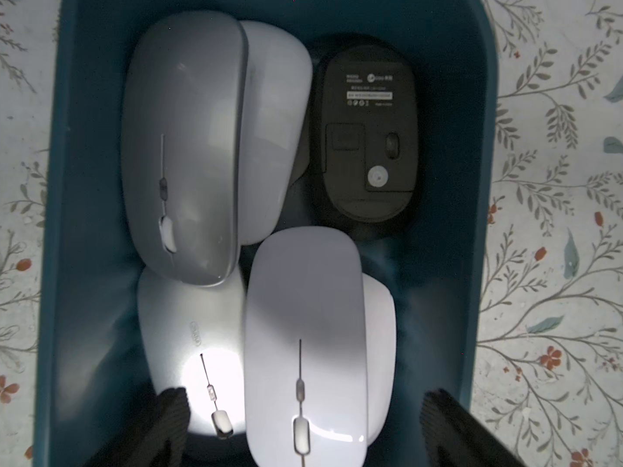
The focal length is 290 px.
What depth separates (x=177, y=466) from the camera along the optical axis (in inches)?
3.47

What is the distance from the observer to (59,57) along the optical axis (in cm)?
9.9

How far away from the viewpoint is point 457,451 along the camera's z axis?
0.07m

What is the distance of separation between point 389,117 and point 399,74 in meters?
0.02

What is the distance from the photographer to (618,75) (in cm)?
20.2

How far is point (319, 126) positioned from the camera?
0.14m

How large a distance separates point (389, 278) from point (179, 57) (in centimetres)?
14.8

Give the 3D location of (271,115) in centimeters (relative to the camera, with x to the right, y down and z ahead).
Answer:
(-1.9, -5.2, 14.0)

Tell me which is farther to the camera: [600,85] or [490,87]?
[600,85]

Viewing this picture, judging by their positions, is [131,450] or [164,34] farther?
[164,34]

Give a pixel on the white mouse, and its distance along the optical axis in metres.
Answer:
(305, 343), 0.129 metres

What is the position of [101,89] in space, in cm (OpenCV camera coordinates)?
(-8.0, -5.1, 11.2)

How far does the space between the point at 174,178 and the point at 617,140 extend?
282 mm

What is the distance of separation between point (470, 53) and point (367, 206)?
0.07 m

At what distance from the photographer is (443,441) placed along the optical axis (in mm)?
82

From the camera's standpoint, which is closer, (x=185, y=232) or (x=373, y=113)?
(x=185, y=232)

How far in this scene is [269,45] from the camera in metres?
0.14

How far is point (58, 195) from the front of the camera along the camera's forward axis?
9.9 centimetres
